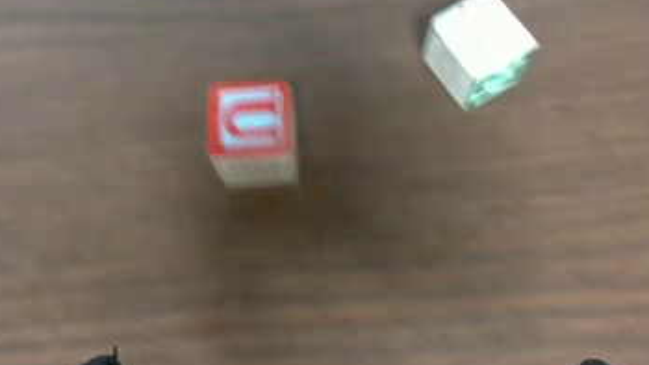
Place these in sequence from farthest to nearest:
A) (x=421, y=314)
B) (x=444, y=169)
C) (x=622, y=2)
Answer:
(x=622, y=2)
(x=444, y=169)
(x=421, y=314)

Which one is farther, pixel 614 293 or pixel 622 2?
pixel 622 2

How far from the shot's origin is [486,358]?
222 millimetres

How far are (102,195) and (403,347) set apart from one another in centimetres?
13.4

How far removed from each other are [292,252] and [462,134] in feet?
0.286

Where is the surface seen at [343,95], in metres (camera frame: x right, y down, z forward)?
(0.009, -0.038, 0.261)

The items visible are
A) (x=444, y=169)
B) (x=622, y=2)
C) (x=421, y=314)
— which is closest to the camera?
(x=421, y=314)

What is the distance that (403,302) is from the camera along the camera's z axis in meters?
0.230

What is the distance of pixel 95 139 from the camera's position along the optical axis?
0.844ft

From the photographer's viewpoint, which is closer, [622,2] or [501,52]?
[501,52]

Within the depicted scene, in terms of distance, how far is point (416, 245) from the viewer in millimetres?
237

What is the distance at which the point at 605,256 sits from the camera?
0.234 metres

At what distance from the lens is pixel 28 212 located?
9.74 inches

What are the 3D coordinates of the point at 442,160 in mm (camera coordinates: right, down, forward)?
(49, -9, 250)

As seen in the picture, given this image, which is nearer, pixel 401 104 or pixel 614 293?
pixel 614 293

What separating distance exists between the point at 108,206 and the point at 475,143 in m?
0.153

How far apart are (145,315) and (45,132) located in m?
0.092

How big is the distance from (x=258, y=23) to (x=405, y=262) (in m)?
0.127

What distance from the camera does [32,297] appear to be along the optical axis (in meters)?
0.235

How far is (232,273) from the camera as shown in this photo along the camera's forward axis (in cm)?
23.6

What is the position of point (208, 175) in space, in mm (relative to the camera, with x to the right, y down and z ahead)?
(-47, -3, 250)

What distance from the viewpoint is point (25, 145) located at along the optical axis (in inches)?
10.14

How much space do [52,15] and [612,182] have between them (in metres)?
0.258
